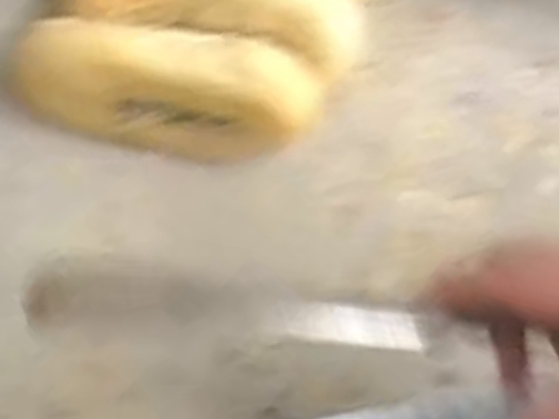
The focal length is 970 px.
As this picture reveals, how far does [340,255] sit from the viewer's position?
0.49 meters

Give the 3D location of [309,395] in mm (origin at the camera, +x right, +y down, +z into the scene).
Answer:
(14, 89, 471)

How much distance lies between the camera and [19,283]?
1.567 feet

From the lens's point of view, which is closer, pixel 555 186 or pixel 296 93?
pixel 296 93

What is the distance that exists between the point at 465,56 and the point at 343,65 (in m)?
0.07

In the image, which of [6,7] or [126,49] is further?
[6,7]

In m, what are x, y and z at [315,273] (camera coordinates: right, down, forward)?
(0.018, 0.032, 0.484)

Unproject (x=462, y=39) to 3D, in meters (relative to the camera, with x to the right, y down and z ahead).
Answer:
(0.096, -0.090, 0.516)

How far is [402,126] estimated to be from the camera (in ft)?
1.67

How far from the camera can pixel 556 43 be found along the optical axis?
0.52 m

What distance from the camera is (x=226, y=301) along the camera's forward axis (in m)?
0.48

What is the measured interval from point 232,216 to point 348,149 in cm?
7.1

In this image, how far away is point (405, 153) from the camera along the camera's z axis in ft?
1.66

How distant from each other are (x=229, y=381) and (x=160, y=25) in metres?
0.18

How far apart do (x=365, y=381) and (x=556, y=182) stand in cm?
14.7

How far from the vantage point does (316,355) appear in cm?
46.9

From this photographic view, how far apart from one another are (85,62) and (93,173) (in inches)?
2.46

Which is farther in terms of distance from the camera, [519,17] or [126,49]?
[519,17]

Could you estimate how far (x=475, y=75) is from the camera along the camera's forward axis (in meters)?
0.52

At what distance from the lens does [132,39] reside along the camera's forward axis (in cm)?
44.9

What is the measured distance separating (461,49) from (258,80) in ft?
0.42
